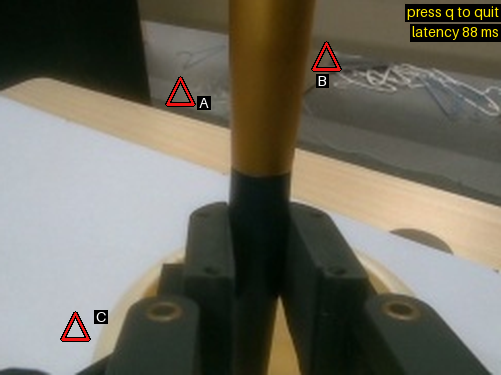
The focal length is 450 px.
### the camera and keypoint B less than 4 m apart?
Yes.

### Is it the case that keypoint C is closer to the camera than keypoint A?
Yes.

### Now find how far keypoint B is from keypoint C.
2.1 m.

